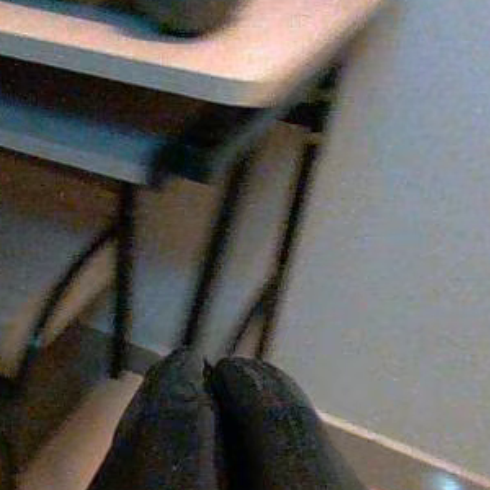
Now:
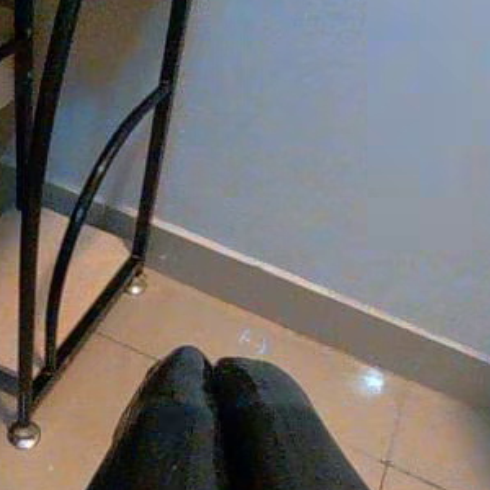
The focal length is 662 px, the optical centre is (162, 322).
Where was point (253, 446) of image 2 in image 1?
on the gripper
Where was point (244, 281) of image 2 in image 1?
[359, 454]
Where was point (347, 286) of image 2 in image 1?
[479, 464]
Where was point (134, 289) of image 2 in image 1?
hidden
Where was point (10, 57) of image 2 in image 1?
[114, 239]
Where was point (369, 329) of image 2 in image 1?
out of view
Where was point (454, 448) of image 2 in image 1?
out of view
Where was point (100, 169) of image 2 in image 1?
hidden
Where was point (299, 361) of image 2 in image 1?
out of view
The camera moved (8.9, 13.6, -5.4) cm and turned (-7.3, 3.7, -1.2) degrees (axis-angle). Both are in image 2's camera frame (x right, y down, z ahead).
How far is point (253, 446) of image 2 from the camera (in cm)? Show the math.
Same point in image 1: it moves with the camera, so can't triangulate
Depth ≈ 7.0 cm
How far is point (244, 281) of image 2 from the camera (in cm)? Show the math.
Same point in image 1: (359, 454)
Lens distortion: small
Without the rotation = (359, 454) rotated by (7.3, -3.7, 1.2) degrees = (308, 370)
Parallax in y = 370 − 281 = 89 px
Pixels from centre = 370 − 322 = 48 px
Depth = (focal length × move down − pixels from centre × move ahead) ÷ parallax = (662 × 13.6 − 48 × (-5.4)) ÷ 89 = (9003.2 − (-259.2)) ÷ 89 = 9262.4 ÷ 89 = 104.1 cm
